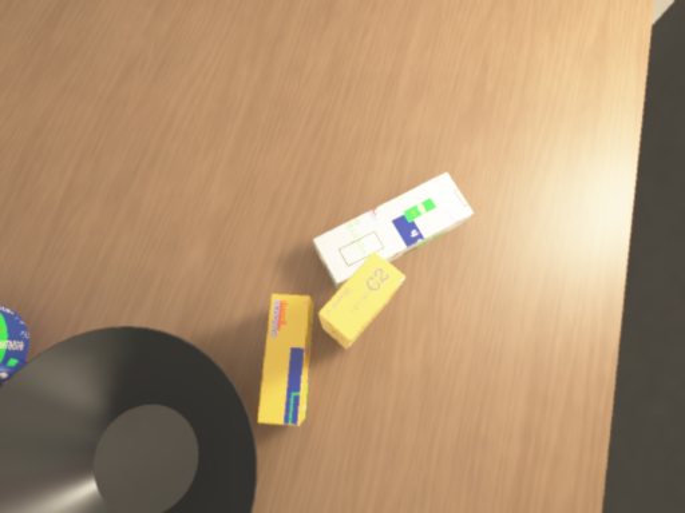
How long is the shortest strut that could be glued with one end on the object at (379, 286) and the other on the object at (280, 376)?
~1.0 cm
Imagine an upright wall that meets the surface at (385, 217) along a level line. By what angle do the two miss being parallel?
~90°
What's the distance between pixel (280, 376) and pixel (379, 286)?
~10.4 cm
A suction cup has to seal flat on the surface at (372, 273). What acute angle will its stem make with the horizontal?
~90°
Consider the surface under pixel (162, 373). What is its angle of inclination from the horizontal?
~45°
